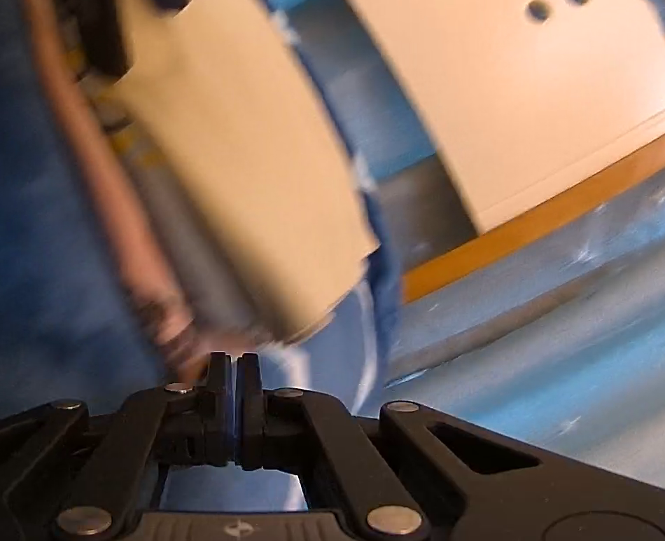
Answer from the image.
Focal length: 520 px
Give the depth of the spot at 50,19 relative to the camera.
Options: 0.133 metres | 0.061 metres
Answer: 0.133 metres
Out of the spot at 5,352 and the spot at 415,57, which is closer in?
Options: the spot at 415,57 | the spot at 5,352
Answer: the spot at 5,352
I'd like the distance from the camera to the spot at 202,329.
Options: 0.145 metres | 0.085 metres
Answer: 0.145 metres
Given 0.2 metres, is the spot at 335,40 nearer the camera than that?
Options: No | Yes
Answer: No
